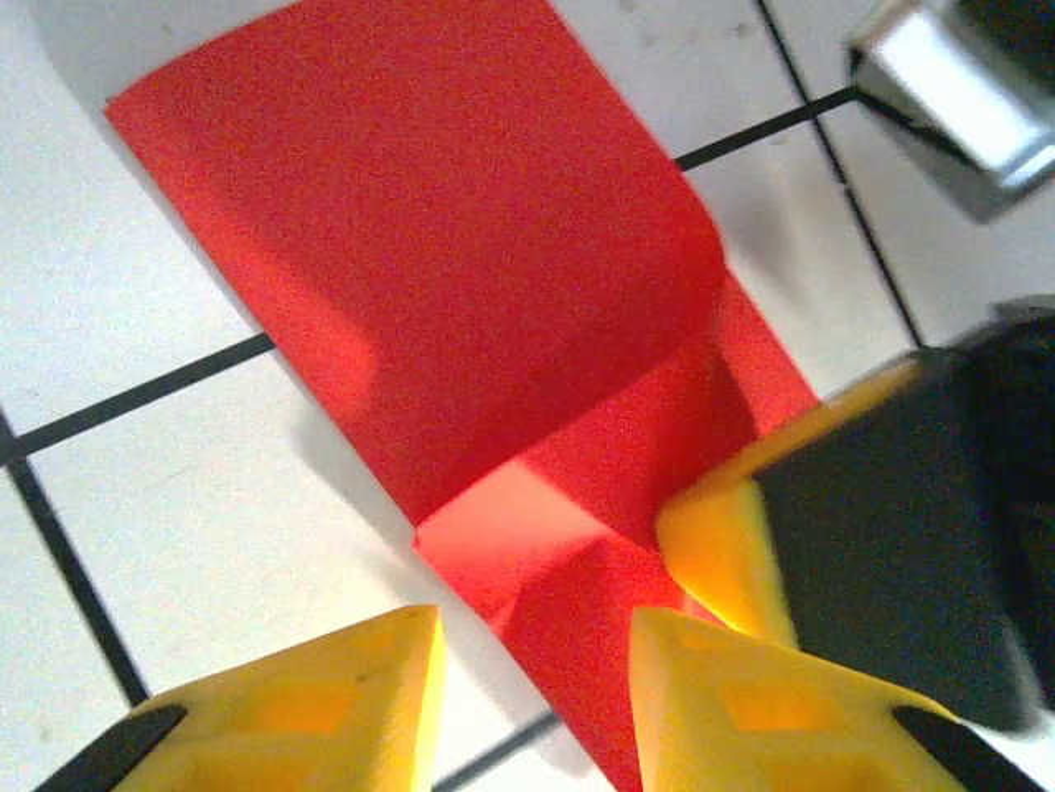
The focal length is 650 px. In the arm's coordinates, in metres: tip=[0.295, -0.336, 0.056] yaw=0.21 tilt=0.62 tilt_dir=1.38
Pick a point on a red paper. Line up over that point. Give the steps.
Red paper: pixel (464, 240)
Going straight down, the gripper lands at: (473, 582)
Error right in the image ≈ -0.003 m
Error up in the image ≈ 0.075 m
Image right, in the arm's axes = (cos(yaw), sin(yaw)) = (cos(0.21), sin(0.21)) = (0.978, 0.208)
Image up, in the arm's axes = (-sin(yaw), cos(yaw)) = (-0.208, 0.978)
Move = error right × image right + error up × image up = -0.003 × (0.978, 0.208) + 0.075 × (-0.208, 0.978) = (-0.019, 0.073) m
New position = tip + move = (0.295, -0.336) + (-0.019, 0.073) = (0.276, -0.263) m
Distance to move = √((-0.019)² + 0.073²) = 0.075 m
Lined up already (within 0.02 m)? 0.075 ≥ 0.02, so no
